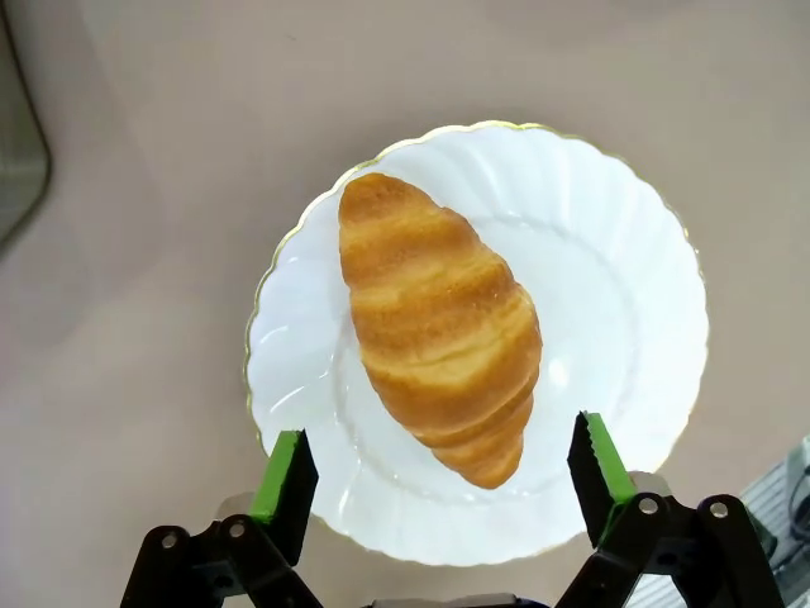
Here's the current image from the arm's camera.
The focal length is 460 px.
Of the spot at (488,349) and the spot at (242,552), the spot at (488,349) is lower.
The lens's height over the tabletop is 19.5 centimetres.
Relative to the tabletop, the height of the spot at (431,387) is 5.2 centimetres.
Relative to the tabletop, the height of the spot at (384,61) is 0.0 centimetres.
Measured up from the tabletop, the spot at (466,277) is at 4.3 centimetres.
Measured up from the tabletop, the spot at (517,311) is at 3.9 centimetres.
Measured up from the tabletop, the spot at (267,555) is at 12.7 centimetres.
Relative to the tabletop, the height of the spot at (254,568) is 13.1 centimetres.
